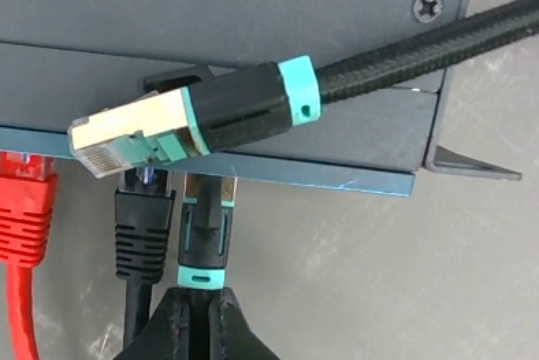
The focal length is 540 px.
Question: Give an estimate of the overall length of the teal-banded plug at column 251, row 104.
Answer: 4.4 cm

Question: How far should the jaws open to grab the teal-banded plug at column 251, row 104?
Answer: 1.2 cm

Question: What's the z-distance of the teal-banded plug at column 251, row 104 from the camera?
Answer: 9.1 cm

